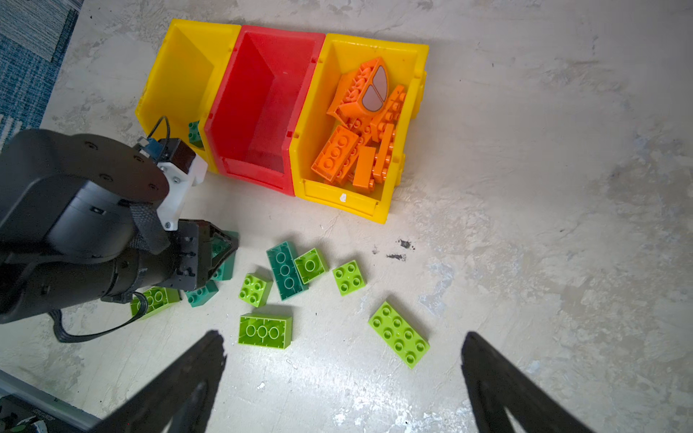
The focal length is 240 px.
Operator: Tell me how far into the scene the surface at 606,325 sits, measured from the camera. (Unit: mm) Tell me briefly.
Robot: The depth of the surface at 606,325 is 250 mm.
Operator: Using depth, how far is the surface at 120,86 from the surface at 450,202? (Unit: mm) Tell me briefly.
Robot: Taking depth into account, the surface at 120,86 and the surface at 450,202 are 619 mm apart.
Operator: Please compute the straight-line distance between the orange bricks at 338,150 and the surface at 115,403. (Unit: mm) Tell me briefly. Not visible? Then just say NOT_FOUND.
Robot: Straight-line distance, the orange bricks at 338,150 to the surface at 115,403: 469 mm.
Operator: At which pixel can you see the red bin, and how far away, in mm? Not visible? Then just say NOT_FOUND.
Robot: 262,93, 372 mm
